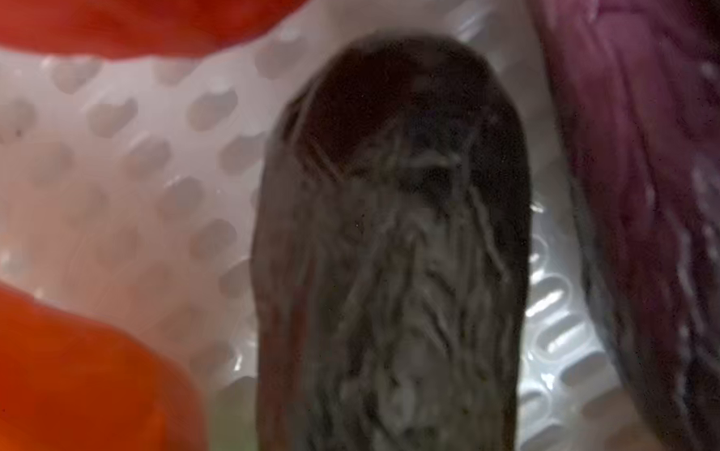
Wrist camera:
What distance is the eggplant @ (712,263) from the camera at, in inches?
2.4 inches.
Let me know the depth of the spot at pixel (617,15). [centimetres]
5.9 centimetres.
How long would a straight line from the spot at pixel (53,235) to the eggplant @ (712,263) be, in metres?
0.110 metres.
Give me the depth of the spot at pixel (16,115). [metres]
0.101 metres.
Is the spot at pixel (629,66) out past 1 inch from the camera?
Yes.
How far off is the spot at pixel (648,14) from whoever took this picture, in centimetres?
5.7 centimetres.
